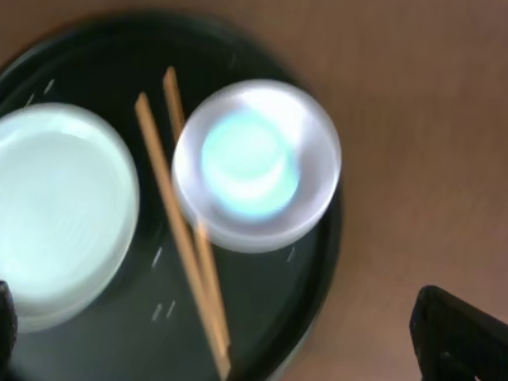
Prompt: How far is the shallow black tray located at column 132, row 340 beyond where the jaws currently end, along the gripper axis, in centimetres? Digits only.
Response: 16.4

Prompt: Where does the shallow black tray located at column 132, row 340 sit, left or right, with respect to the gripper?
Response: left

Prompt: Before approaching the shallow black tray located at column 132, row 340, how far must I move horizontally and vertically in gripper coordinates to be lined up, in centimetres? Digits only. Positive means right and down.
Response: (-6.1, 20.2)

